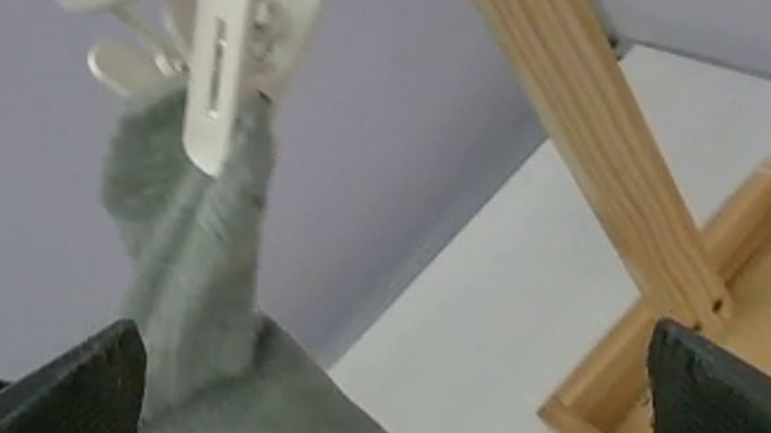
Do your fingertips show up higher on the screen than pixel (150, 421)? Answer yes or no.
Yes.

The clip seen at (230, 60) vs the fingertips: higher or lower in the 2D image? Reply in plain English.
The clip seen at (230, 60) is higher in the 2D image.

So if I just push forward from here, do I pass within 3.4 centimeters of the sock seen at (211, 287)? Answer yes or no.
No.

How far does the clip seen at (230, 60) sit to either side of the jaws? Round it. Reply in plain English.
The sideways correction needed to align the end effector with the clip seen at (230, 60) is 4 centimeters left.

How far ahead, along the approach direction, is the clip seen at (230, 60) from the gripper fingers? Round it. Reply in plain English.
The clip seen at (230, 60) lies ahead of the gripper tips, along the gripper axis, by 7 centimeters.

